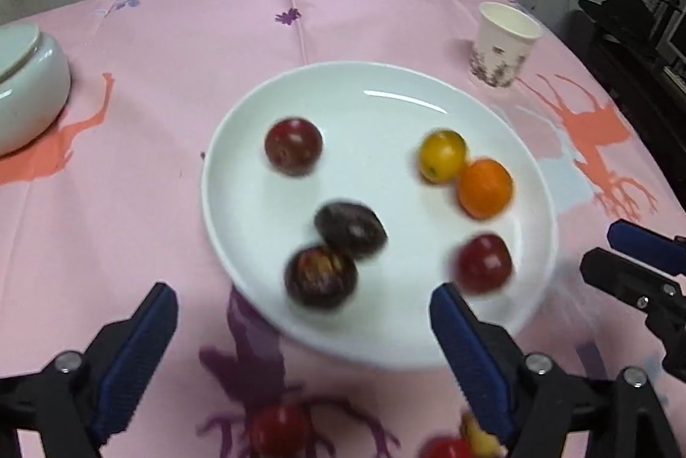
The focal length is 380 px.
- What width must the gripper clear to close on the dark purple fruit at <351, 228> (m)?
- About 0.032 metres.
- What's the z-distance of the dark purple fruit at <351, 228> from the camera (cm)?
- About 21.6 centimetres.
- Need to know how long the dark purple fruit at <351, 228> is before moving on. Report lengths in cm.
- About 4.4 centimetres.
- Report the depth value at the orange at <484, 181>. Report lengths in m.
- About 0.241 metres.
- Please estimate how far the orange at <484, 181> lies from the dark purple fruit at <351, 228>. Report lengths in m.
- About 0.105 metres.
